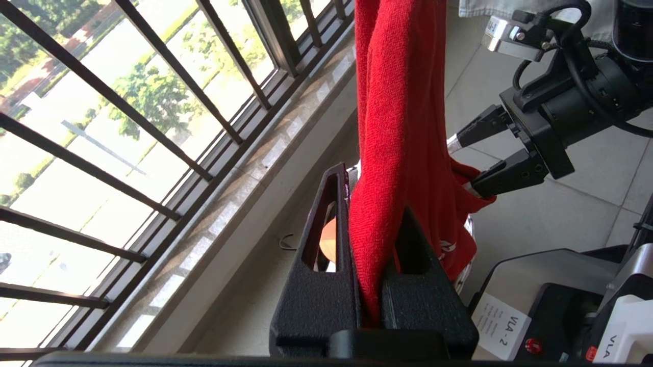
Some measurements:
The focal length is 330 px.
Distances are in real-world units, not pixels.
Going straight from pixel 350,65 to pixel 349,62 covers 1 cm.
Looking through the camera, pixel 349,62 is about 112 cm away.
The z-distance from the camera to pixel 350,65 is 111 cm.
